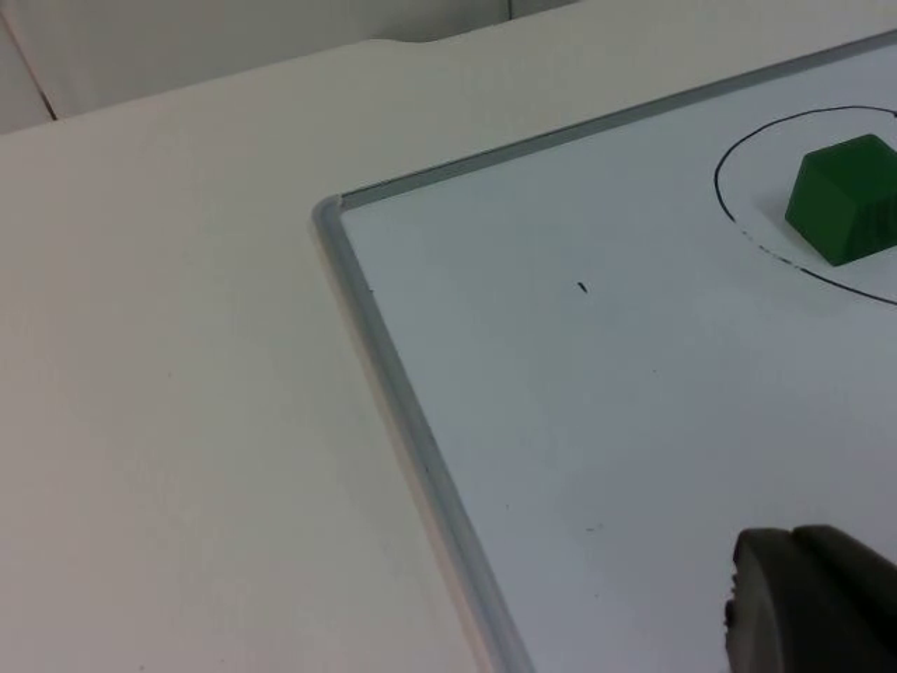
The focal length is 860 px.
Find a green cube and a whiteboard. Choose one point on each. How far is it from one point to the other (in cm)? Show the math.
Green cube: pixel (843, 209), depth ≈ 49.0 cm
Whiteboard: pixel (634, 375), depth ≈ 47.7 cm
Gap in the image plane ≈ 15.2 cm
Depth gap = 49.0 − 47.7 = 1.3 cm
Straight-line distance = √(gap in the image plane² + depth gap²) = √(15.2² + 1.3²) = 15.3 cm
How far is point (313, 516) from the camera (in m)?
0.437
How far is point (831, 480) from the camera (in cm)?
42.4
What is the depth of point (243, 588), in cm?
41.4
